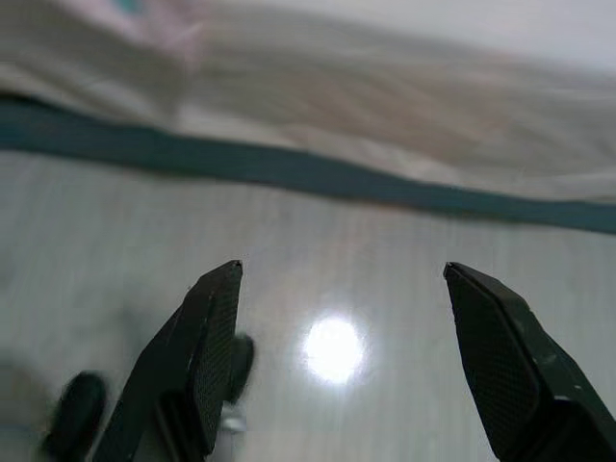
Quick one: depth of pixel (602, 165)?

0.469 m

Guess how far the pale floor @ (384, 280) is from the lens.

0.721 m

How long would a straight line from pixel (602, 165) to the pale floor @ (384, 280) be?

0.375 m

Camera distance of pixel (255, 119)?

0.450 m

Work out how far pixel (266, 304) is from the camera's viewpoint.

0.680 m

